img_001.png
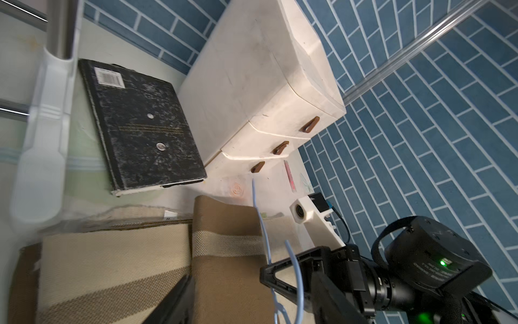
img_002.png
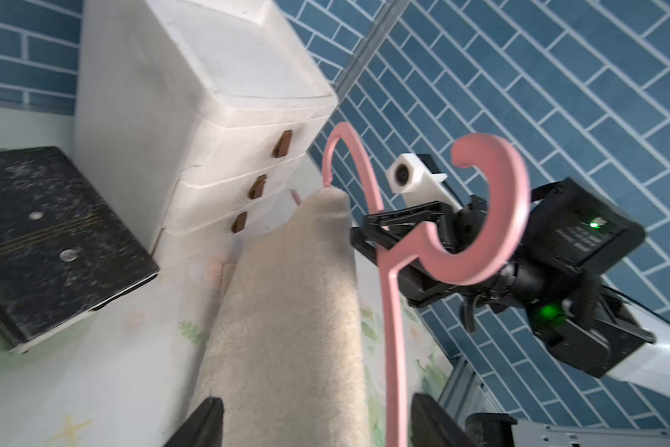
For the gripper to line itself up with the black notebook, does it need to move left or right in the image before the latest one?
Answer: left
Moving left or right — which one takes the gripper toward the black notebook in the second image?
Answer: left
